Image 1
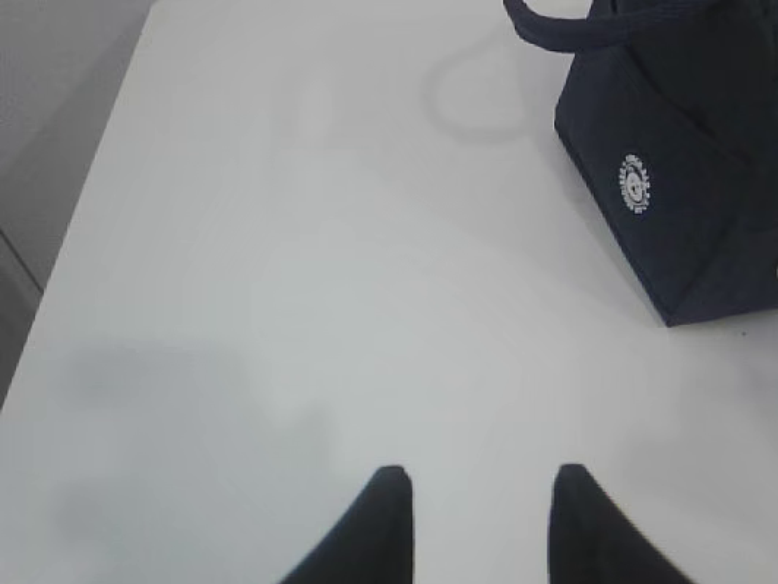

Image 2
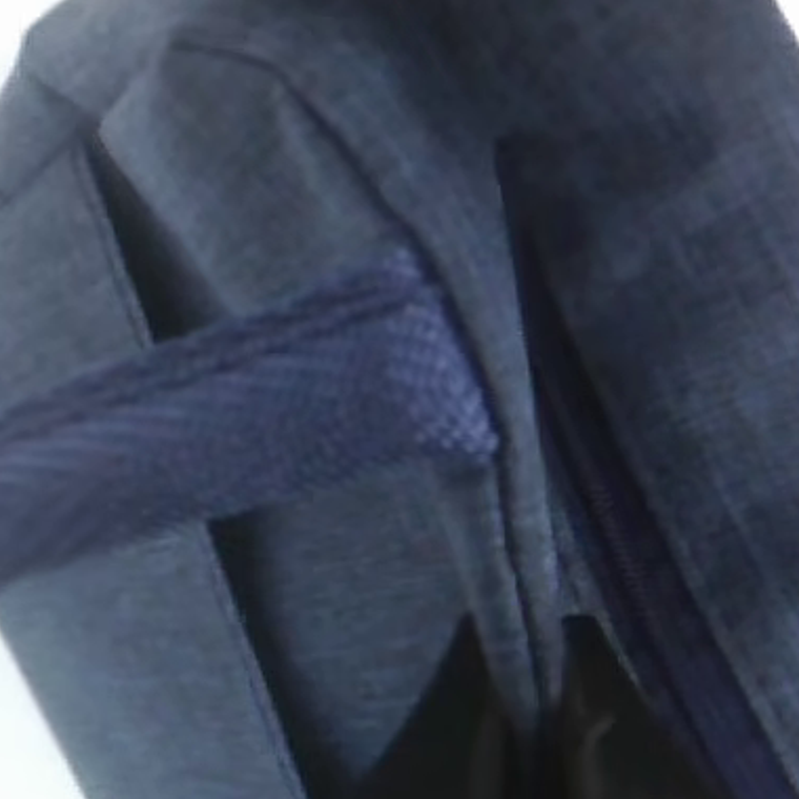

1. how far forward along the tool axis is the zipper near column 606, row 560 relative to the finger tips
22 mm
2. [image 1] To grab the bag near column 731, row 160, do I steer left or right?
right
